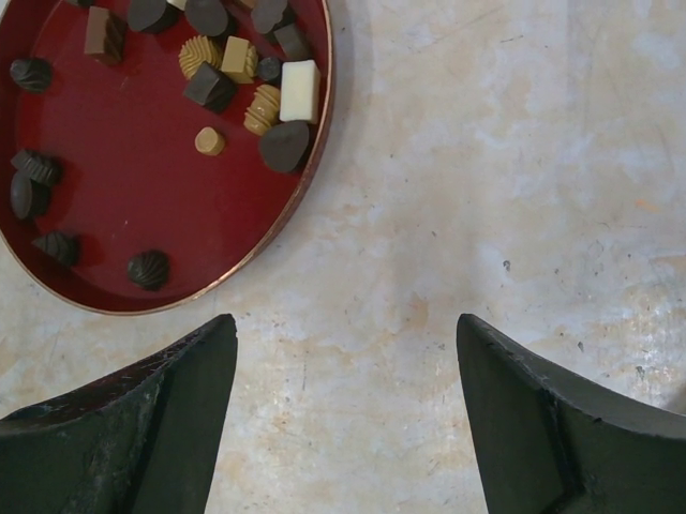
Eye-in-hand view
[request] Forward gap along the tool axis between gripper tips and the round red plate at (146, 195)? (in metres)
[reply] 0.172 m.
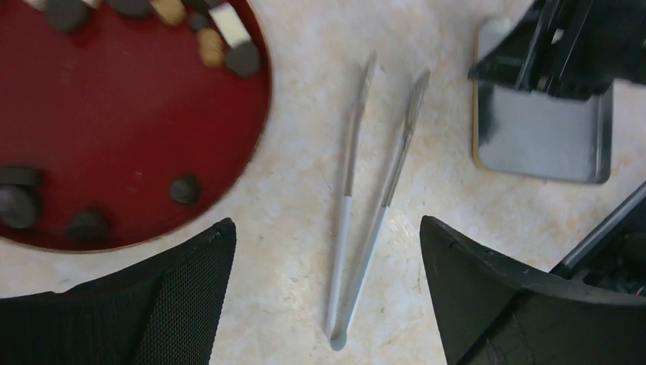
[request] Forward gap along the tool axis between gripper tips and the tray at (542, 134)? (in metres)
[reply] 0.217 m.
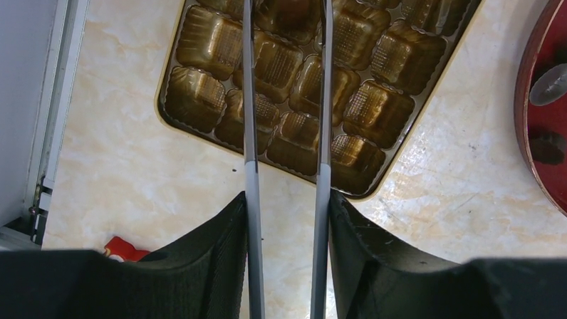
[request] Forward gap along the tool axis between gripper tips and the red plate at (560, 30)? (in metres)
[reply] 0.155 m.
